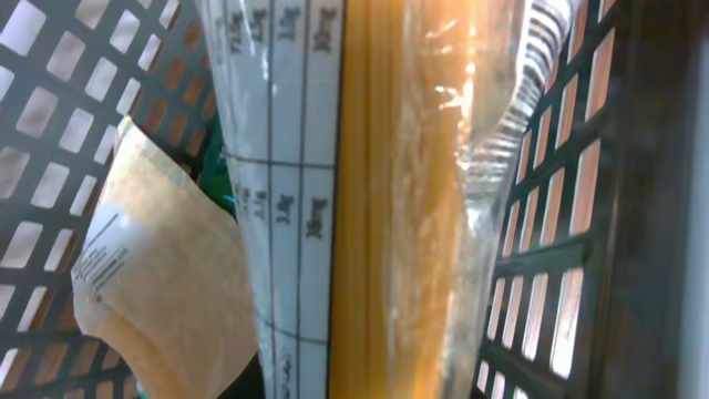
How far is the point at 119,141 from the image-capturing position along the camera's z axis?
241 millimetres

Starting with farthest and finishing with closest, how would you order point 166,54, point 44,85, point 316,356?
point 166,54 > point 44,85 > point 316,356

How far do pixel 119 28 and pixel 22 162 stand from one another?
105 mm

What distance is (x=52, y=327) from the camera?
22.4 centimetres

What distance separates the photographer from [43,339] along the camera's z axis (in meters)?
0.220

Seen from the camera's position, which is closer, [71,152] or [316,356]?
[316,356]

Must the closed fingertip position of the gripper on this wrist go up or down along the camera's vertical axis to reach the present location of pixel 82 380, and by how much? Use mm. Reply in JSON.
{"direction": "down", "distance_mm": 91}

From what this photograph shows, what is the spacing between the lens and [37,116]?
7.91 inches

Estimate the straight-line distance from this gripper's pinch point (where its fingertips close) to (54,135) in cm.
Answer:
22.4

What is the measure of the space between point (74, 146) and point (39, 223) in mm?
50

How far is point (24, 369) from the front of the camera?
0.698ft

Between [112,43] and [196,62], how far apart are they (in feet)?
0.230

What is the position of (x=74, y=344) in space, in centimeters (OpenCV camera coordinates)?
(-19.0, 9.6, 23.8)

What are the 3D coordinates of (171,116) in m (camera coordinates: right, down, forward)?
(-0.147, -0.066, 0.283)

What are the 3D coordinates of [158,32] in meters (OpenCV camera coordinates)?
(-0.147, -0.124, 0.263)

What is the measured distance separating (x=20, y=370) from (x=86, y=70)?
0.185m

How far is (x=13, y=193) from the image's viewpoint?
0.196 metres

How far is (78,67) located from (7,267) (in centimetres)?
12.3

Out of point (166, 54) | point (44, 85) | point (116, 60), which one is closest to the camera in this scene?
point (44, 85)

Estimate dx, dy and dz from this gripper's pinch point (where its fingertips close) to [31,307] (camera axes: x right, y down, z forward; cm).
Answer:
(-19.3, 3.0, 11.6)

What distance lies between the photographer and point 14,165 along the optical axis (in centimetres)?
19.5

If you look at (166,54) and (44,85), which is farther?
(166,54)

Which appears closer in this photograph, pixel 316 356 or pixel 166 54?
pixel 316 356

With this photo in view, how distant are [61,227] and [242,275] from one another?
0.122 m

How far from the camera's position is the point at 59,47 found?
8.13 inches

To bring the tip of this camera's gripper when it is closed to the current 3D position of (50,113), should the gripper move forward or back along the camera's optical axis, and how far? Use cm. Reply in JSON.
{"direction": "forward", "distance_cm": 11.1}

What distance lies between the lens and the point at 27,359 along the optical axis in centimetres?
21.4
